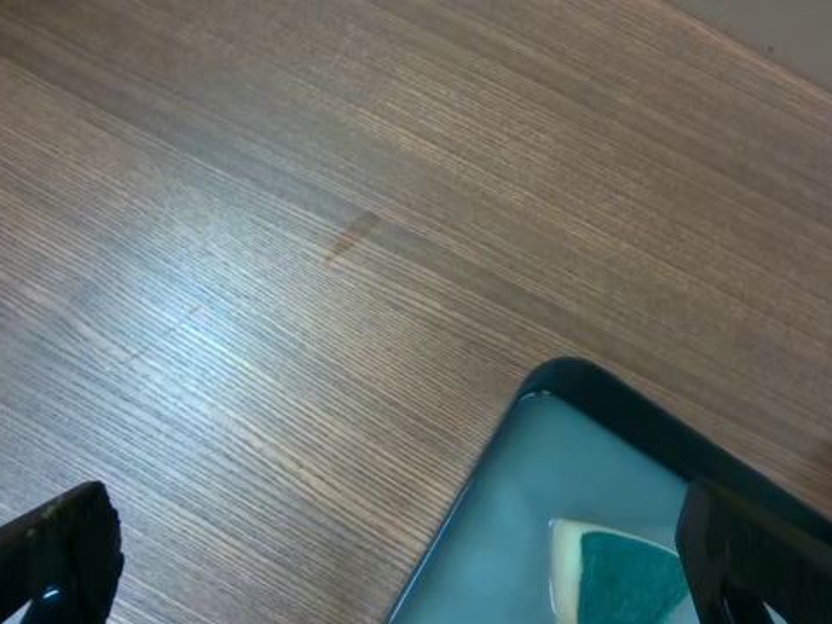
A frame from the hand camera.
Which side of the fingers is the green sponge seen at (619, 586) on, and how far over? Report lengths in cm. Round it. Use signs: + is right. +9
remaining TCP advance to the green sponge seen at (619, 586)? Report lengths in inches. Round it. 3
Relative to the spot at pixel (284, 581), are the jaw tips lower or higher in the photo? higher
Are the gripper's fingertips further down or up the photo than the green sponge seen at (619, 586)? up
